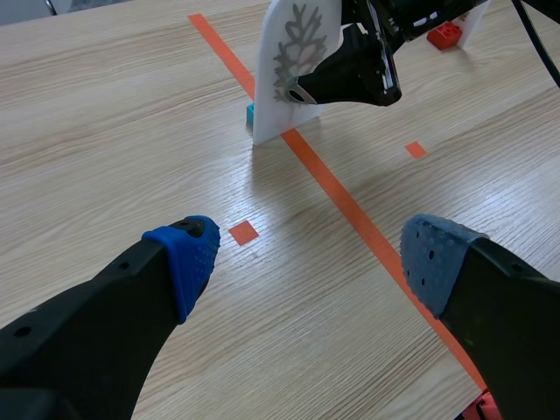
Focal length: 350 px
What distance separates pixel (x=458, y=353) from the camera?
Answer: approximately 274 mm
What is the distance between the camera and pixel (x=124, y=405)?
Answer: approximately 85 mm
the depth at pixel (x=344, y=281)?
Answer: approximately 296 mm
